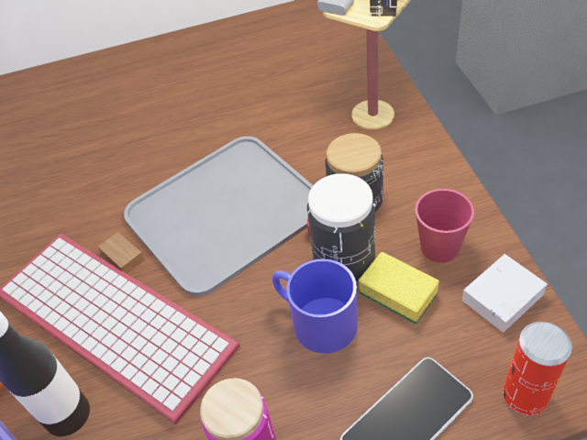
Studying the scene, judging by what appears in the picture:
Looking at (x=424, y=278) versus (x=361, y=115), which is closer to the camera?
(x=424, y=278)

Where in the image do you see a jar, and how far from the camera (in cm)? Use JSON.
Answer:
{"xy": [236, 412], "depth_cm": 71.4}

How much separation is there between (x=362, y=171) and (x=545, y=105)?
1.457 m

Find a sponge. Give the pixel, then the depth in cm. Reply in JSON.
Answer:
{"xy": [398, 287], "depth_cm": 89.4}

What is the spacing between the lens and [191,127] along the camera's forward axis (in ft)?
3.897

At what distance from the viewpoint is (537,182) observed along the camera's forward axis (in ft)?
6.452

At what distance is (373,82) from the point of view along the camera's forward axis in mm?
1094

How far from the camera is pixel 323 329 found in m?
0.831

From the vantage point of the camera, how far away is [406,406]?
81.3cm

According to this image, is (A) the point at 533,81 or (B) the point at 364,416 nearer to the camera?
(B) the point at 364,416

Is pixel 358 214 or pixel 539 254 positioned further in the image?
pixel 539 254

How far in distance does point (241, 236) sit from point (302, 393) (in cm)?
27.2

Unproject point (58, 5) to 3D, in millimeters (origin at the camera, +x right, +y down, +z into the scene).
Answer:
(-448, -409, 1275)

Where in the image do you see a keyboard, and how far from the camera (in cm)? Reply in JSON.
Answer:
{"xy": [120, 326], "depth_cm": 91.5}

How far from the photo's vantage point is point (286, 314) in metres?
0.922

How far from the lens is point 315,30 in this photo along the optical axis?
4.389ft

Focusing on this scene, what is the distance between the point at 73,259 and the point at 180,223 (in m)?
0.167

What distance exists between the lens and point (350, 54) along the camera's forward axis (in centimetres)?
127.8

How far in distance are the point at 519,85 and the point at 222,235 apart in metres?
1.418

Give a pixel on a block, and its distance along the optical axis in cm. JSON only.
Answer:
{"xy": [121, 253], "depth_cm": 99.4}

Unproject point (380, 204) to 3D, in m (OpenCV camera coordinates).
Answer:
(0.132, -0.023, 1.018)
